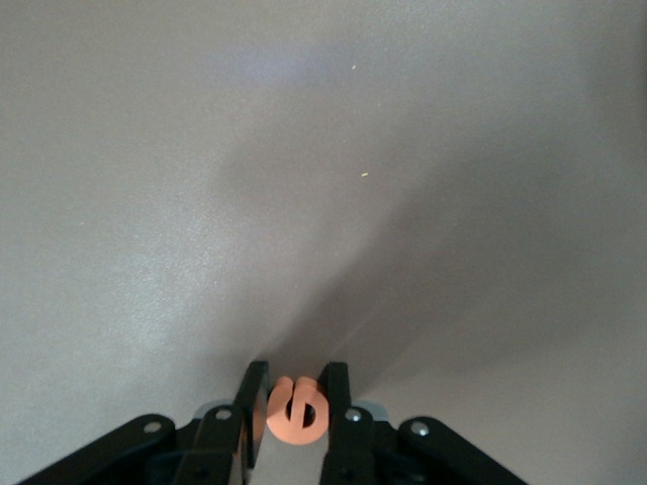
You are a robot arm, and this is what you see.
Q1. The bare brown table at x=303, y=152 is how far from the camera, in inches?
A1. I'd estimate 5.9 inches.

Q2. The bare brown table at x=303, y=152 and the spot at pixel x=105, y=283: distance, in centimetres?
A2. Estimated: 9.3 centimetres.

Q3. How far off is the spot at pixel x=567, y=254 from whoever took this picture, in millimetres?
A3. Roughly 157 millimetres from the viewpoint.

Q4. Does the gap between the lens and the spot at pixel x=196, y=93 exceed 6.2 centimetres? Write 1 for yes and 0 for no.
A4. 1

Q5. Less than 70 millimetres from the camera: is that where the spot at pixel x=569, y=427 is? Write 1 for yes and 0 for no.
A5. 0

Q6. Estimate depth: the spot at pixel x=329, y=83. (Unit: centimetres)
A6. That's 14.7 centimetres.

